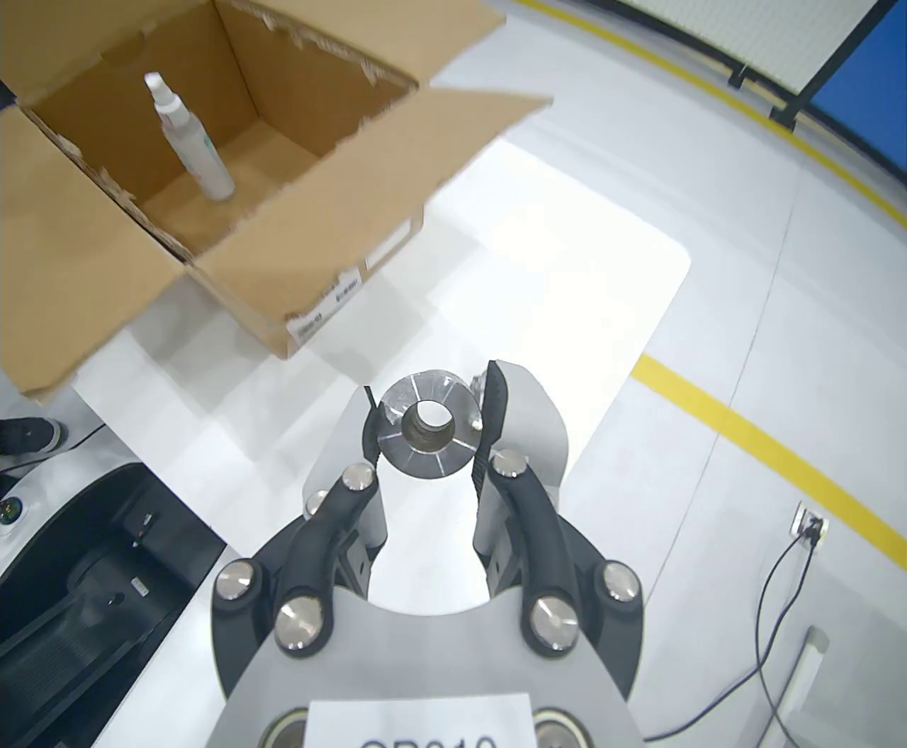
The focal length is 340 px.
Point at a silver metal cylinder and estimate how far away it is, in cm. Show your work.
Pixel: (453, 443)
Edge pixels: (429, 370), (429, 479)
Size in pixels = 479 - 370 = 109 px
Physical size ≈ 3.5 cm
Distance from the camera = focal length * physical size / size in pixels = 340 * 3.5 / 109 = 10.9 cm
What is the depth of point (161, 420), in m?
0.348
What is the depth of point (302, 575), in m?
0.067
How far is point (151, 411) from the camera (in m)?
0.350
